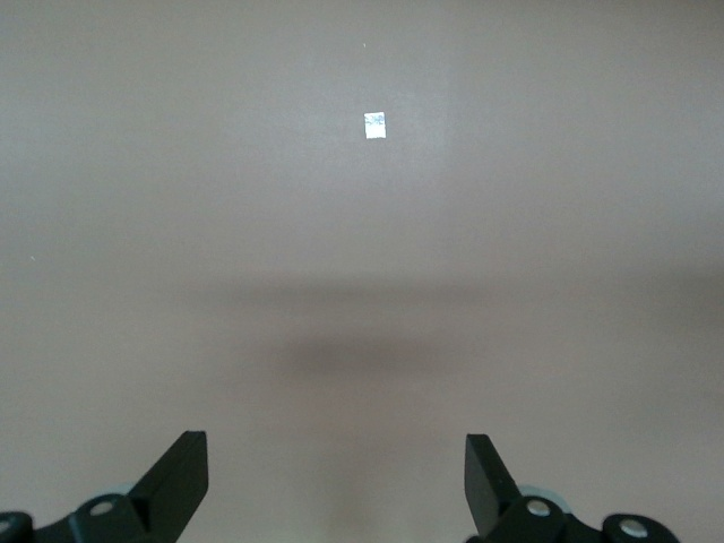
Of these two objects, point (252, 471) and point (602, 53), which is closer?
point (602, 53)

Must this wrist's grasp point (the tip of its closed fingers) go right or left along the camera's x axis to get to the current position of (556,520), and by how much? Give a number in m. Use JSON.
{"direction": "right", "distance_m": 0.054}

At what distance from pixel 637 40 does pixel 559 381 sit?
439 mm

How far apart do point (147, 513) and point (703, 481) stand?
0.783 meters

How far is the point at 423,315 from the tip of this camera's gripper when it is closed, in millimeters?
427

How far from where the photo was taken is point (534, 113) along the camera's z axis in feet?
1.756

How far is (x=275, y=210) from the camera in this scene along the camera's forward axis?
558mm

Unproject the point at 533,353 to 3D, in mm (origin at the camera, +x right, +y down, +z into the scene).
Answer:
(227, 104, 592)

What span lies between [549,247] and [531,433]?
264mm

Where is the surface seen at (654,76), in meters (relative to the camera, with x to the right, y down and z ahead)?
(0.350, -0.243, 0.527)

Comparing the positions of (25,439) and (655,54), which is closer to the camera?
(655,54)

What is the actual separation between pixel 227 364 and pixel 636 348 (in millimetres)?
556

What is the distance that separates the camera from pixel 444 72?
526 millimetres

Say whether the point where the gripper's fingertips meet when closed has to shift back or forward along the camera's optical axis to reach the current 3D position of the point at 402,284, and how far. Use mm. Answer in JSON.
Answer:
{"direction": "forward", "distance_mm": 411}

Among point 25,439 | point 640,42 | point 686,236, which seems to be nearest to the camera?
point 640,42

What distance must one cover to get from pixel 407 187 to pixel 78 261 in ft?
1.441

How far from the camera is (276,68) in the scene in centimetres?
52.5

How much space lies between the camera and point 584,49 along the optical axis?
521 mm

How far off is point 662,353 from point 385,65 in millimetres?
528

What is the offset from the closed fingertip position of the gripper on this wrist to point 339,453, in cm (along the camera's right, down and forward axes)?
(-2.6, 18.8, 45.5)

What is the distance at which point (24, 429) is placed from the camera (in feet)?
2.011

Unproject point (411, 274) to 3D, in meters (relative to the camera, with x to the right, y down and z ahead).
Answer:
(0.059, -0.003, 0.572)

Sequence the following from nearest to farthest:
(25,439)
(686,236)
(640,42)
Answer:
(640,42), (686,236), (25,439)

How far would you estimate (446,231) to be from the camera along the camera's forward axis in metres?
0.562

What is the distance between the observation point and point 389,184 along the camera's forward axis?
1.809 feet

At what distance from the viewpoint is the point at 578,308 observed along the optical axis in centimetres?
58.1

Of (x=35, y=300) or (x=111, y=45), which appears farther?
(x=35, y=300)
